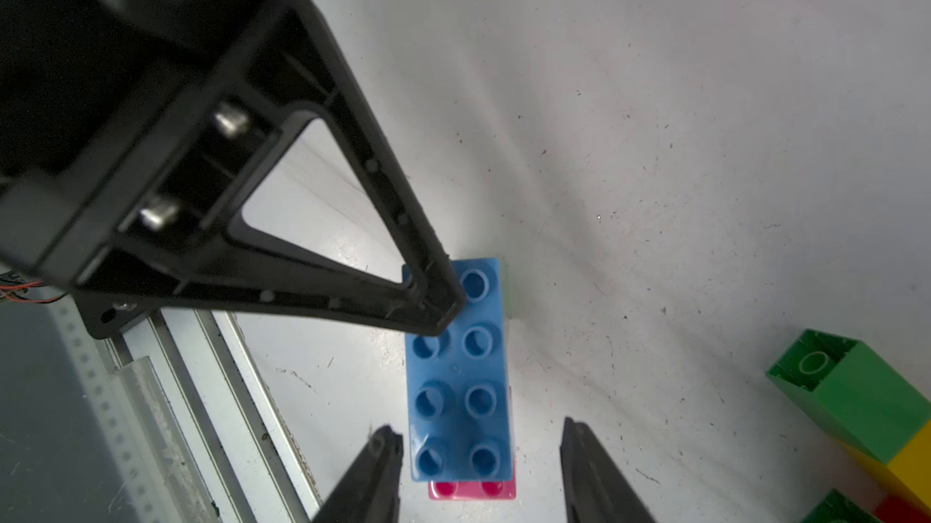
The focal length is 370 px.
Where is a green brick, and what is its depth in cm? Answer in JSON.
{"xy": [830, 372], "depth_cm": 16.3}
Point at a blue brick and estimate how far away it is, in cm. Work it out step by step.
Location: (455, 363)
Endpoints: (407, 375), (506, 369)
Span in the image = sqrt((506 - 407)^2 + (375 - 369)^2) = 99 px
Real span ≈ 3.1 cm
Depth = focal length * real span / span in the image = 370 * 3.1 / 99 = 11.6 cm
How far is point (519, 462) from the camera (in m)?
0.203
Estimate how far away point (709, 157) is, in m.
0.204
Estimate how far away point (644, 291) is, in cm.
20.3
